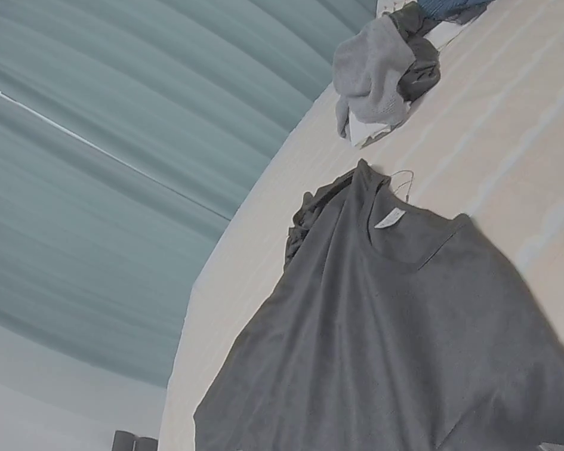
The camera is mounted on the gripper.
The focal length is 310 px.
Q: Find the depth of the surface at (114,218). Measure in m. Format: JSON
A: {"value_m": 1.823}
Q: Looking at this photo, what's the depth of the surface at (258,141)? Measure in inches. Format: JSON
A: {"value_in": 66.3}
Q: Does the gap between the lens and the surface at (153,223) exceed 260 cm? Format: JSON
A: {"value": false}
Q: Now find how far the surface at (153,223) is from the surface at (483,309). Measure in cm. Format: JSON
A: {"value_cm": 190.3}
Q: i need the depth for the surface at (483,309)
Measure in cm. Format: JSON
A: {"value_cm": 16.3}
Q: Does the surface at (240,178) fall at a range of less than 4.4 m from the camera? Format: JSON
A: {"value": true}
